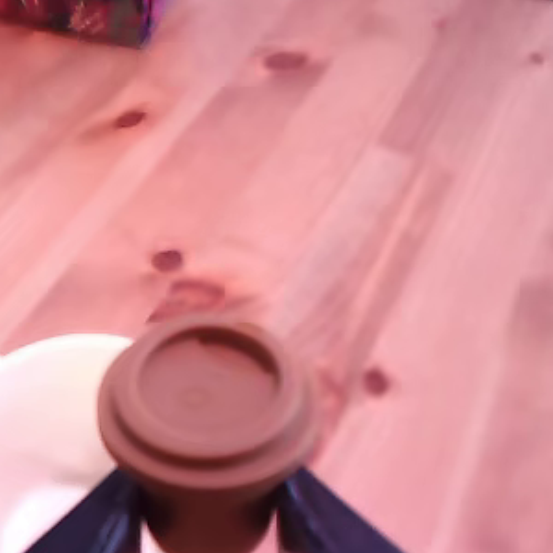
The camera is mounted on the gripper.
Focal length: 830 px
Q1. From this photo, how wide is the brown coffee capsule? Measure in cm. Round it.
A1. Approx. 3 cm

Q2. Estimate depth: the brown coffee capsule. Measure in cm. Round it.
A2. Approx. 11 cm

